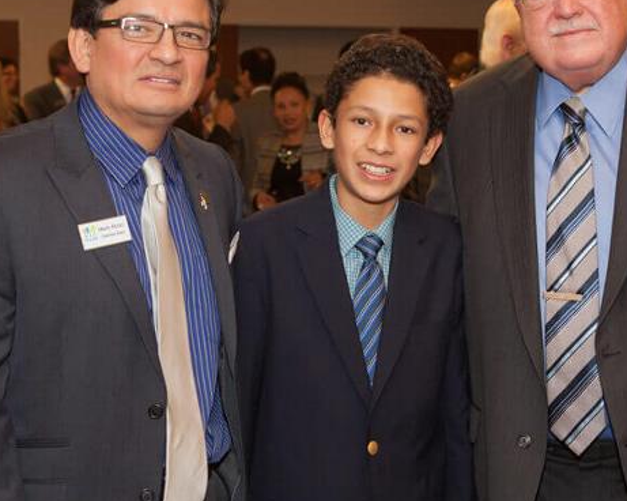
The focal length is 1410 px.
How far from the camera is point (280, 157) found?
7228 millimetres

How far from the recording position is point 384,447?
2375 mm

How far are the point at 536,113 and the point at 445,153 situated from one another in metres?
0.21

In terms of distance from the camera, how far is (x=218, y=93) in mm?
9880

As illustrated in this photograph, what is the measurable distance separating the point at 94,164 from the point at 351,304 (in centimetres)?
50

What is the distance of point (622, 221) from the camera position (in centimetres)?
226

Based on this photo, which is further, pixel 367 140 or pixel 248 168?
pixel 248 168

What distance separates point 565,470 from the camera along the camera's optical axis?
7.71ft

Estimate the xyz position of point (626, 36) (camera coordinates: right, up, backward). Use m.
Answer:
(0.52, 0.36, -2.35)

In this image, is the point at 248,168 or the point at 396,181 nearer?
the point at 396,181

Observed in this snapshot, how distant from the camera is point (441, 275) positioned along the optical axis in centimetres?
243

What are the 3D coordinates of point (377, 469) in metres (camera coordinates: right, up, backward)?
(0.11, -0.37, -2.37)

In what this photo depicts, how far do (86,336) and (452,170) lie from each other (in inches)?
30.9

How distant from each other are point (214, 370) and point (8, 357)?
342mm

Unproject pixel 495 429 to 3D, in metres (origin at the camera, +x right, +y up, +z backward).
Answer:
(0.30, -0.30, -2.34)

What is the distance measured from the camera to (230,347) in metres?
2.32

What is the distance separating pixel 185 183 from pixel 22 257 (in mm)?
376

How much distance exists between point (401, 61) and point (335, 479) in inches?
28.7

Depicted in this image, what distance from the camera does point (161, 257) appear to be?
2.24 m

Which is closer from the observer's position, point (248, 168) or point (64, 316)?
point (64, 316)

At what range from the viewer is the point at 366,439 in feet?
7.78
